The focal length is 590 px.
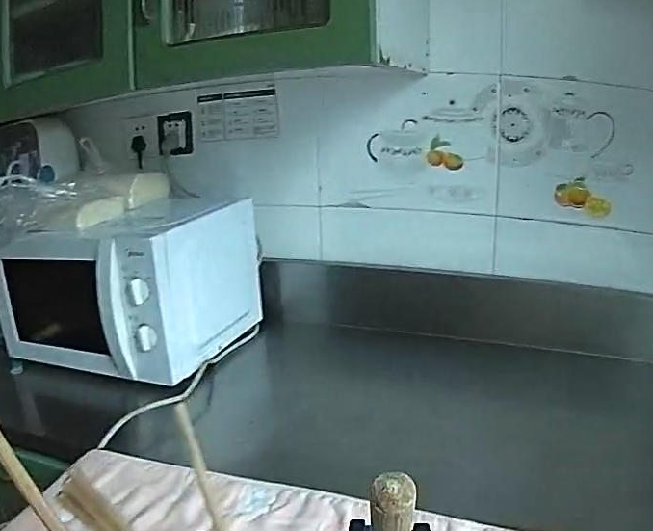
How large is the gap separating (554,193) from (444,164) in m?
0.198

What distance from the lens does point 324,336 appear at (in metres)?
1.104

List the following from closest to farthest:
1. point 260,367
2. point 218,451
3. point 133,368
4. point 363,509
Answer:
point 363,509 < point 218,451 < point 133,368 < point 260,367

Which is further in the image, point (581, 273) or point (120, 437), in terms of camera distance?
point (581, 273)

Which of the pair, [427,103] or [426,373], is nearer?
[426,373]

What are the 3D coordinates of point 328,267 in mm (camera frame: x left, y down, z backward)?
(-5, 4, -1144)

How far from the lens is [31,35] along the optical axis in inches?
35.56

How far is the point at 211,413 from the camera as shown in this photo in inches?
32.89

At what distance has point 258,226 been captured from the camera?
1191 millimetres

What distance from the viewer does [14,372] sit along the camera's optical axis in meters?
1.027

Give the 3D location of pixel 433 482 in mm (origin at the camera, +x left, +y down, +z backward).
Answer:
(-125, 251, -651)

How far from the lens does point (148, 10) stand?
2.610ft

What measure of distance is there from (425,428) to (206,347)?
40.5 centimetres

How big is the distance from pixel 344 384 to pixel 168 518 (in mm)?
390

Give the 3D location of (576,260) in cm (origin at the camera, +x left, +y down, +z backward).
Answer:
(-43.6, -2.1, -98.4)

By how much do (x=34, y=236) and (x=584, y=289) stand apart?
962 mm

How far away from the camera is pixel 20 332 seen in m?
1.032

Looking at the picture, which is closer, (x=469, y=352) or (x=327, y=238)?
(x=469, y=352)

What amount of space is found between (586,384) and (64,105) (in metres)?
0.968

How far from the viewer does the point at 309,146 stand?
3.639 ft

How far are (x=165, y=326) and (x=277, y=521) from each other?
392mm

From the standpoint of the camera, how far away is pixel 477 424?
0.773 meters

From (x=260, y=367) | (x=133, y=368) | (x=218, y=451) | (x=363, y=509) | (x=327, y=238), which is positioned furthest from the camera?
(x=327, y=238)
